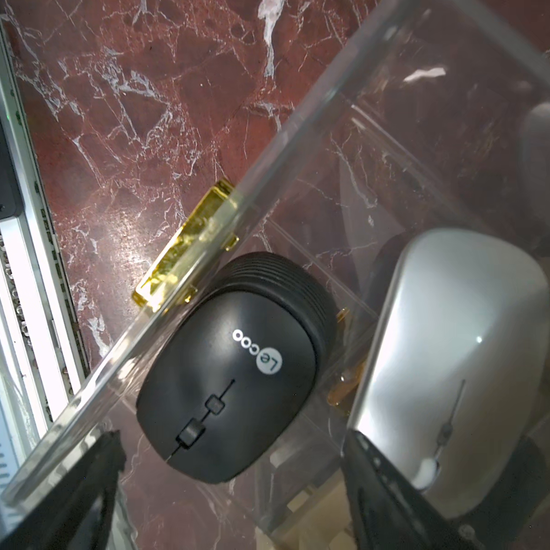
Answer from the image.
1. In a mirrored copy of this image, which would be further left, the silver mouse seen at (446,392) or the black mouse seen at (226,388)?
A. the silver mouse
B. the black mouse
A. the silver mouse
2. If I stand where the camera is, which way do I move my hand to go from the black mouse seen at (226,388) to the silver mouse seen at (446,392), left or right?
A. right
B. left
A. right
